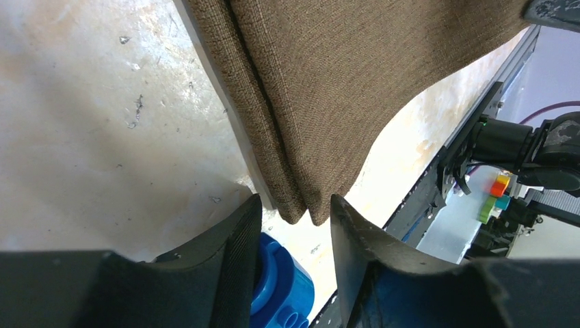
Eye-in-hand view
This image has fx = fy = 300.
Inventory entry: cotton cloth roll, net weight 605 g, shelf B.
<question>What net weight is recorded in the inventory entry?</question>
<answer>The recorded net weight is 605 g.</answer>
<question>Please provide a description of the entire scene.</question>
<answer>A brown piece of cloth lies on a pale, marked surface, with its lower end near two dark gripper fingers. A bright blue object is partly visible between the fingers. On the right, beyond the edge of the surface, there is dark equipment along with some small red, yellow and green items.</answer>
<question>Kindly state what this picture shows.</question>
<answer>The picture shows a robotic or hand-held gripper positioned at the end of a folded brown cloth on a light-coloured surface.</answer>
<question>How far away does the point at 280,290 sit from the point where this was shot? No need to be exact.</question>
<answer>Close to 6 inches.</answer>
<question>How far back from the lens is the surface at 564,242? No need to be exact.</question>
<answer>The surface at 564,242 sits about 153 inches away.</answer>
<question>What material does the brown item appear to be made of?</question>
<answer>It appears to be made of woven fabric.</answer>
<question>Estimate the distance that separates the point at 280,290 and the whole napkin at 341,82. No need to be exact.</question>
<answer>Close to 4 inches.</answer>
